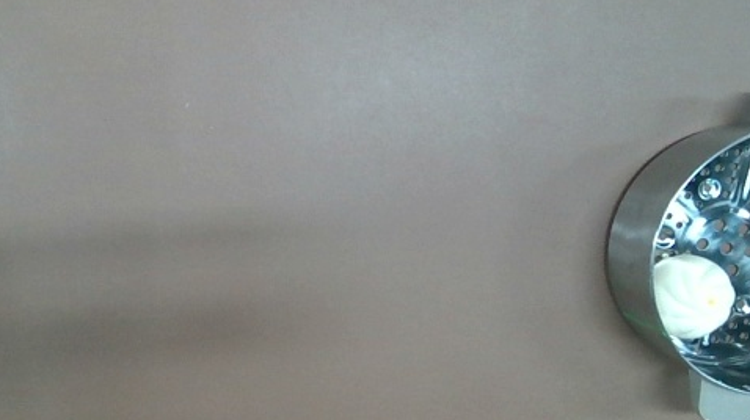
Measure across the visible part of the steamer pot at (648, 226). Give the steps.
Real span ≈ 25.7 cm
Edges: (700, 132), (700, 412)
Span in pixels = 412 - 132 = 280 px
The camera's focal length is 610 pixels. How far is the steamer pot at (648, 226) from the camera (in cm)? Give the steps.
Distance = focal length * real span / span in pixels = 610 * 25.7 / 280 = 56.0 cm
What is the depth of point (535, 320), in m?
0.601
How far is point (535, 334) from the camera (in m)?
0.603
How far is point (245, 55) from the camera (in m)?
0.569
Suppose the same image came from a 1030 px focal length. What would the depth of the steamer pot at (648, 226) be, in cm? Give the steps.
Distance = focal length * real span / span in pixels = 1030 * 25.7 / 280 = 94.5 cm
